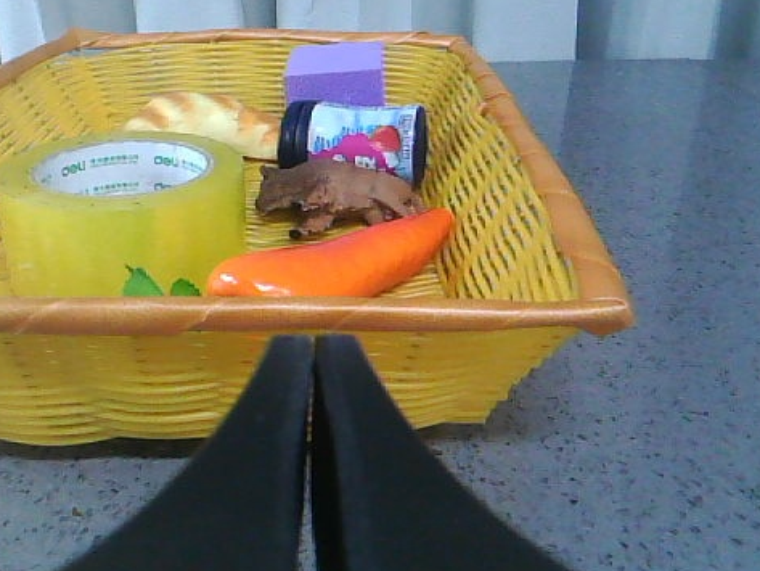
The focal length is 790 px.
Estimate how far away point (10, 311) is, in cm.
20.6
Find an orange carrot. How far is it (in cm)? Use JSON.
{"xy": [333, 259], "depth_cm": 30.7}
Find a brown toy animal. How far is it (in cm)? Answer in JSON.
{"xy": [333, 192], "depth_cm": 39.3}
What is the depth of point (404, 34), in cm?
55.9
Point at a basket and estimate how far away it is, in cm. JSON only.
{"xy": [188, 314], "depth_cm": 20.7}
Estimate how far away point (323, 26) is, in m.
0.706
